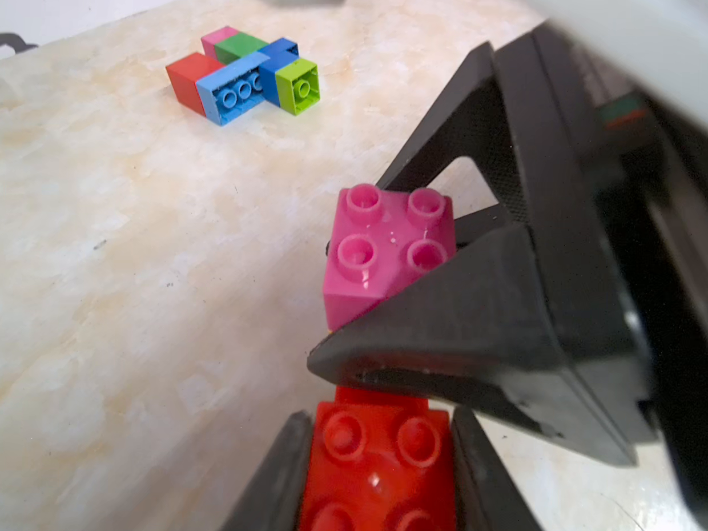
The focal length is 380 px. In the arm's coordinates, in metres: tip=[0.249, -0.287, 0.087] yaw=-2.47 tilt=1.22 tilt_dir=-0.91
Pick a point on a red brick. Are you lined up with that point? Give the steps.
Red brick: at (373, 484)
Spot straight below the gripper: (375, 435)
Error right in the picture ≈ 0.000 m
Error up in the picture ≈ -0.011 m
Picture right, in the arm's axes = (cos(yaw), sin(yaw)) = (cos(-2.47), sin(-2.47)) = (-0.783, -0.622)
Picture up, in the arm's axes = (-sin(yaw), cos(yaw)) = (0.622, -0.783)
Move = error right × picture right + error up × picture up = 0.000 × (-0.783, -0.622) + (-0.011) × (0.622, -0.783) = (-0.007, 0.009) m
Goal = tip + move = (0.249, -0.287) + (-0.007, 0.009) = (0.242, -0.278) m
Length of the move = √((-0.007)² + 0.009²) = 0.011 m
Lined up (within 0.02 m)? 0.011 < 0.02, so yes
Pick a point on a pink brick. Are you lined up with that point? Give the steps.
Pink brick: at (385, 250)
Spot straight below the gripper: (375, 435)
Error right in the picture ≈ 0.001 m
Error up in the picture ≈ 0.031 m
Picture right, in the arm's axes = (cos(yaw), sin(yaw)) = (cos(-2.47), sin(-2.47)) = (-0.783, -0.622)
Picture up, in the arm's axes = (-sin(yaw), cos(yaw)) = (0.622, -0.783)
Move = error right × picture right + error up × picture up = 0.001 × (-0.783, -0.622) + 0.031 × (0.622, -0.783) = (0.018, -0.025) m
Goal = tip + move = (0.249, -0.287) + (0.018, -0.025) = (0.267, -0.312) m
Length of the move = √(0.018² + (-0.025)²) = 0.031 m
Lined up (within 0.02 m)? 0.031 ≥ 0.02, so no
